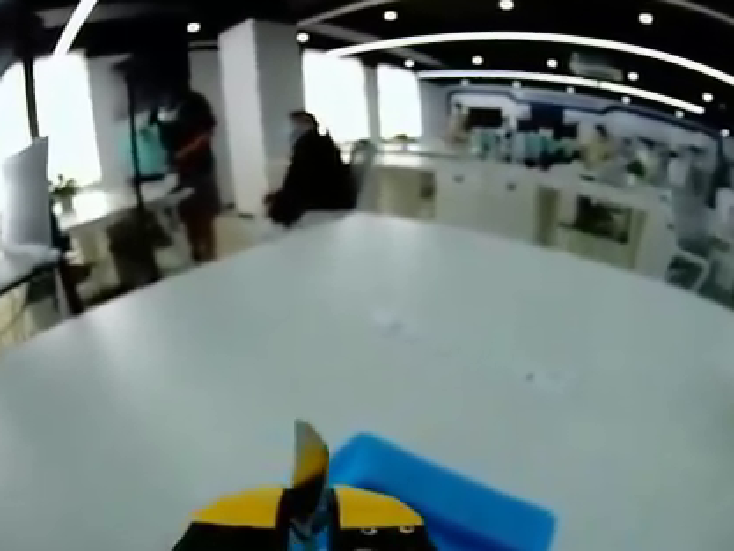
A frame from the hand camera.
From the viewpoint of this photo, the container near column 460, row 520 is 9.2 inches away.
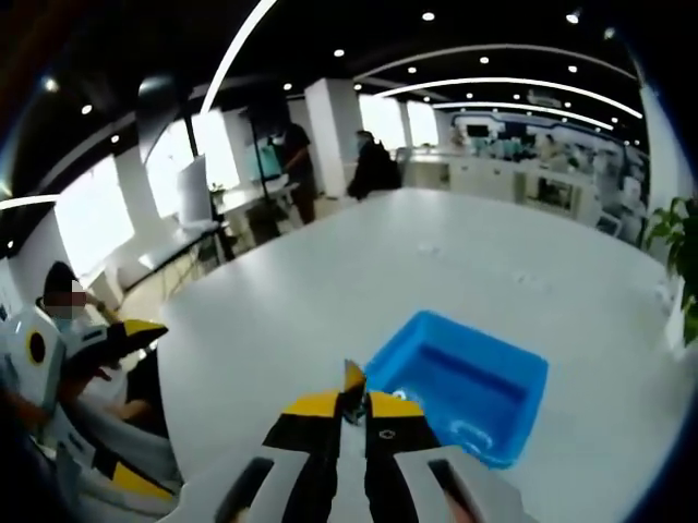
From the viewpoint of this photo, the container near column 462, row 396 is 8.3 inches away.
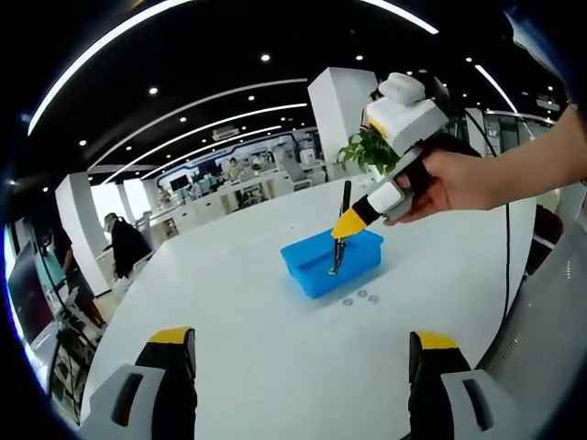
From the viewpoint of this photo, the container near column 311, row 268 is 15.3 inches away.
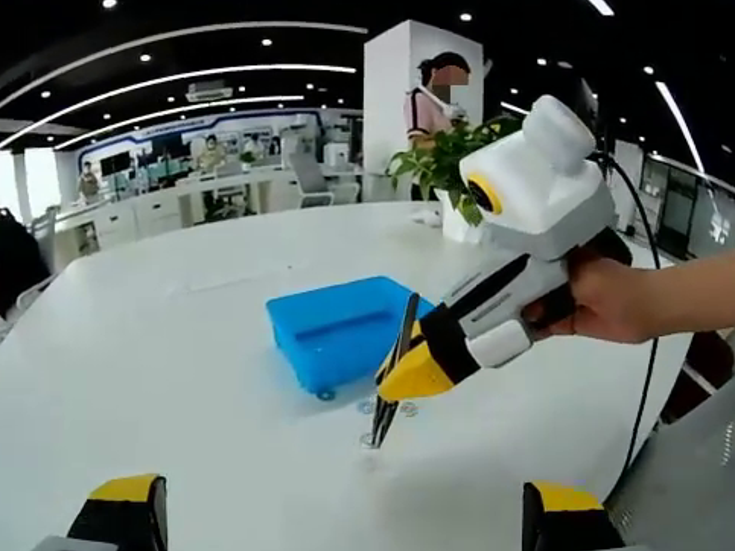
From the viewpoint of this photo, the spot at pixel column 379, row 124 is 119.4 inches away.
